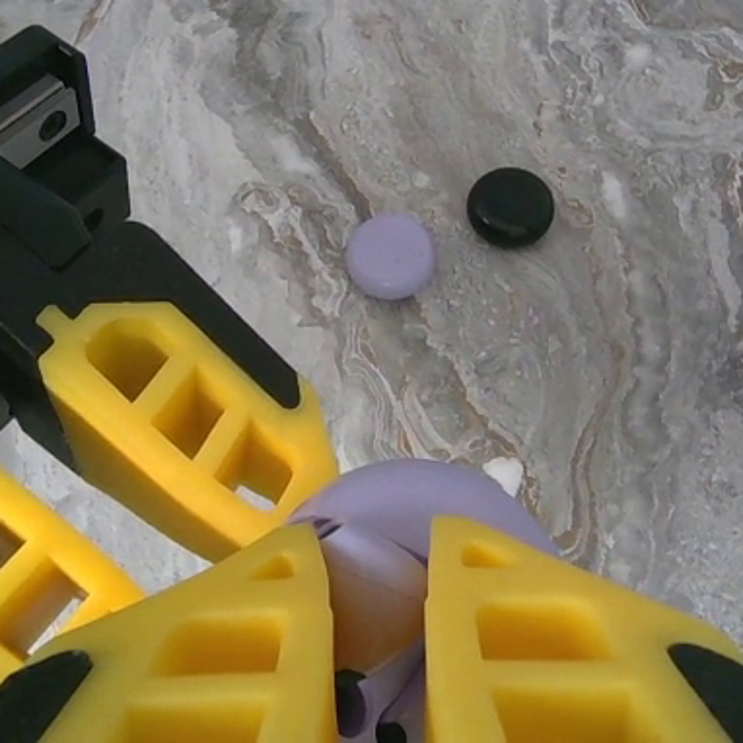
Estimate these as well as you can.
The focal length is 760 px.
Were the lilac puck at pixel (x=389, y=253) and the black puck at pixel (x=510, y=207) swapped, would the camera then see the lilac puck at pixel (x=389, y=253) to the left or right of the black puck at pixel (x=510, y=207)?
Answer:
right
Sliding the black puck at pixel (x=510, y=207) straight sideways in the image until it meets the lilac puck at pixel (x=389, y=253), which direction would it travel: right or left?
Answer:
left
